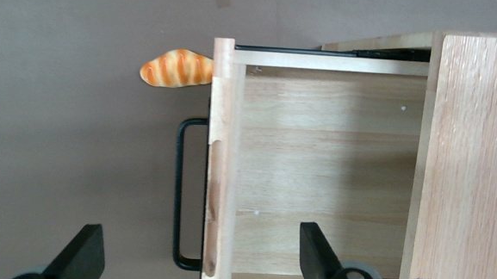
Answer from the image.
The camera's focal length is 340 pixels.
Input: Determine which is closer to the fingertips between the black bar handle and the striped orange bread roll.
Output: the black bar handle
